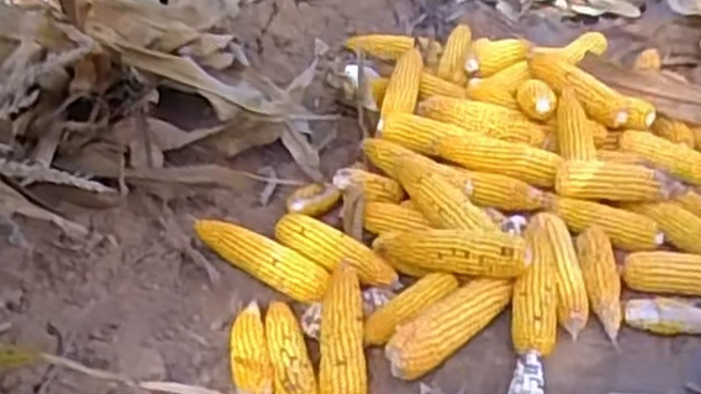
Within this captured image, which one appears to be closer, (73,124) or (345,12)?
(73,124)

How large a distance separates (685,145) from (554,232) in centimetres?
37.3

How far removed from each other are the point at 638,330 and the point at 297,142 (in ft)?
1.689

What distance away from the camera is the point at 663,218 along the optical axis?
117.6 cm

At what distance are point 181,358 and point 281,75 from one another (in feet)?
2.408

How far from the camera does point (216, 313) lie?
3.531ft

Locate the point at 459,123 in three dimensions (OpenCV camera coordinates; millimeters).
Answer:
(163, -110, 1305)

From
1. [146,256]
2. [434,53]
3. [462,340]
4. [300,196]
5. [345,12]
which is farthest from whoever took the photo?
[345,12]

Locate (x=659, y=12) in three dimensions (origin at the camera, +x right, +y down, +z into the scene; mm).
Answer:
(636, -380, 1785)

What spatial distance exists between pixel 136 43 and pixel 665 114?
81.2cm

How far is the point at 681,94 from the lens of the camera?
1.375 metres

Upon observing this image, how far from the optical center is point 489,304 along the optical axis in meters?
1.053

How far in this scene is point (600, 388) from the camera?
1.012 m

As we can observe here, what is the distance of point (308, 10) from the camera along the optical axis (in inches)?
70.77

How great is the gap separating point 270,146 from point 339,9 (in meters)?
0.607

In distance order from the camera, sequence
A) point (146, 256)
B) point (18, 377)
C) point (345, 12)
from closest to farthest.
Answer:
point (18, 377)
point (146, 256)
point (345, 12)

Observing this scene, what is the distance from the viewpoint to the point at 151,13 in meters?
1.124

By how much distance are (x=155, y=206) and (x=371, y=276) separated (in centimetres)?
30.2

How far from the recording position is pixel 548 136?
51.22 inches

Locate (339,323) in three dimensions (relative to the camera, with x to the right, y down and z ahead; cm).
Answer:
(-1.2, 14.4, 101.2)

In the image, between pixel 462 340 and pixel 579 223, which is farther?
pixel 579 223

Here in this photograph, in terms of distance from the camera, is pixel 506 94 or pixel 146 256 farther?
pixel 506 94

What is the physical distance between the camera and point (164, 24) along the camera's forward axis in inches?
44.14
